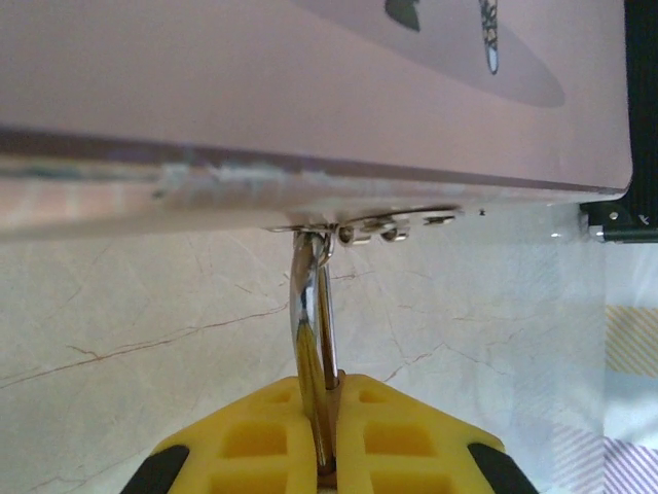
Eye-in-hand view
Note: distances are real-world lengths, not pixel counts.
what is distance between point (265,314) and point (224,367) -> ~2 cm
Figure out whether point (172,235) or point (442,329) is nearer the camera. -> The closer one is point (172,235).
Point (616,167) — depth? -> 11 cm from the camera.
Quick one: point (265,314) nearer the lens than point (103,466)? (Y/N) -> N
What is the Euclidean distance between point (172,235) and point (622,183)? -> 13 cm
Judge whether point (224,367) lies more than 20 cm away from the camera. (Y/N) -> N
